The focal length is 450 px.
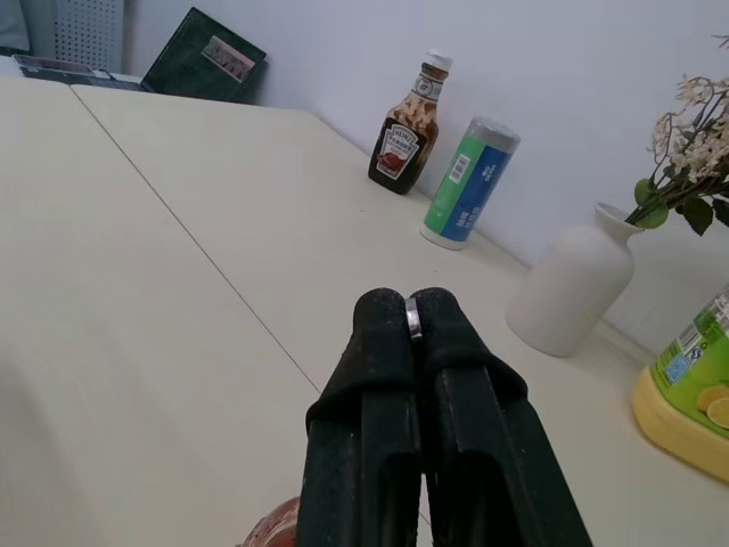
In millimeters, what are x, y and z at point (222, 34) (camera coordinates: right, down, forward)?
(-306, -533, 992)

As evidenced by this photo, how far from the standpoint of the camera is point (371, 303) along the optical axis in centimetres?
9.4

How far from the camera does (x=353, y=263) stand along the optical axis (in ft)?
1.481

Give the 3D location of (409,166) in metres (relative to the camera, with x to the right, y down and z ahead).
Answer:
(0.070, -0.150, 0.633)

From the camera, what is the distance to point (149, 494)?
8.17 inches

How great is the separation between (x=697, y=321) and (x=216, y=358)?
37.6cm

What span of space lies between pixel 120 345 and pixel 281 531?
7.04 inches

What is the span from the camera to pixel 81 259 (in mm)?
319

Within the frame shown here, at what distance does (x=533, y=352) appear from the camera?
1.422 feet

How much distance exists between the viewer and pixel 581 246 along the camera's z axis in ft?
1.321

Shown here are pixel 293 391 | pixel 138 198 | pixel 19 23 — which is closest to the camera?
pixel 293 391

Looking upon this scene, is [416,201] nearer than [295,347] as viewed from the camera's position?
No

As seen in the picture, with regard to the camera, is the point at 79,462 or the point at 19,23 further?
the point at 19,23

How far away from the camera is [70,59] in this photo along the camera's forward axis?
1265mm

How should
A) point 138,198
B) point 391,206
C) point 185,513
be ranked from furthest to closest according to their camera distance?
point 391,206 → point 138,198 → point 185,513

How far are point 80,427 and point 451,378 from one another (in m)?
0.226

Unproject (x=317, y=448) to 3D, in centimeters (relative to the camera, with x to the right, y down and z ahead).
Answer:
(-0.6, 2.5, 6.4)

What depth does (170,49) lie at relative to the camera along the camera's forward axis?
1.081 m

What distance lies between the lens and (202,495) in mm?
216

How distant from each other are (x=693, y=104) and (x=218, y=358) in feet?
1.381

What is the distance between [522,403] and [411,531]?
0.025m

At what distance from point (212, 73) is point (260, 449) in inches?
37.52

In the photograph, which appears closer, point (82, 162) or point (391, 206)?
point (82, 162)
